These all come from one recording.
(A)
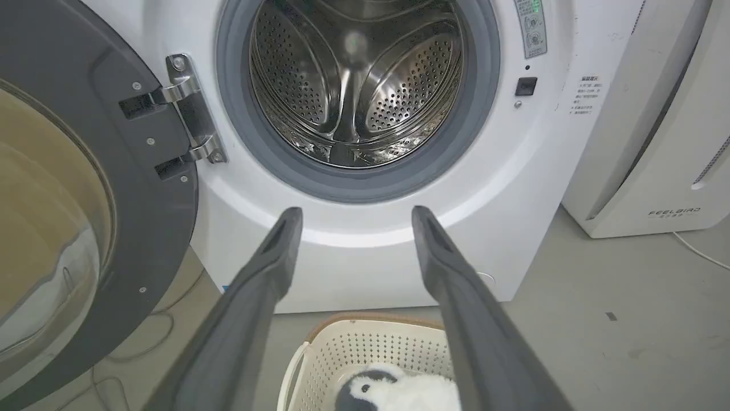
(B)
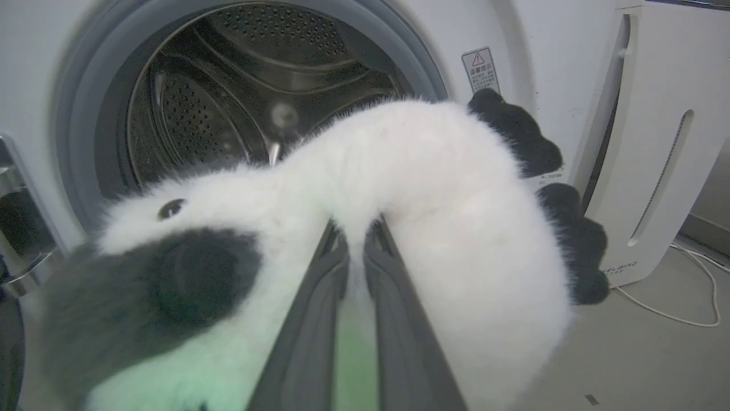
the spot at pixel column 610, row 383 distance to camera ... 536 millimetres
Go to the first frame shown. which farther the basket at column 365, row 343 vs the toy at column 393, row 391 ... the basket
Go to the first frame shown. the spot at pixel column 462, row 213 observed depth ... 444 millimetres
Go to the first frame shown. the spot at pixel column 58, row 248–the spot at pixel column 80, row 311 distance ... 70 millimetres
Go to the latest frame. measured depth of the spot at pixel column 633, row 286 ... 764 millimetres
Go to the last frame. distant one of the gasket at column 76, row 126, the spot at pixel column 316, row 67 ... the spot at pixel column 316, row 67
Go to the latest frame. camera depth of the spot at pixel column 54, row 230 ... 217 millimetres
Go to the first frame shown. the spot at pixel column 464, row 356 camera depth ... 56 millimetres
